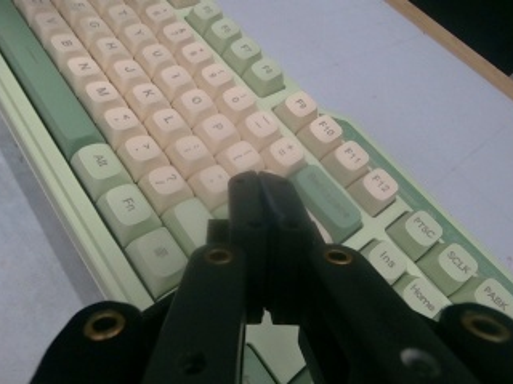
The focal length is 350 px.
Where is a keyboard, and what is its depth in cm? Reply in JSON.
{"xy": [153, 108], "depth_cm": 16.5}
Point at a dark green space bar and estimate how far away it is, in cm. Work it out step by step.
Position in the image: (69, 124)
Edges: (19, 82), (52, 62)
Span in the image = √((52 - 19)² + (82 - 62)²) = 39 px
Real span ≈ 1.8 cm
Distance from the camera = focal length × real span / span in the image = 350 × 1.8 / 39 = 16.2 cm
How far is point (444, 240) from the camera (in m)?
0.161
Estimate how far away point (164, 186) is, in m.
0.142
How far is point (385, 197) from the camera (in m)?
0.159
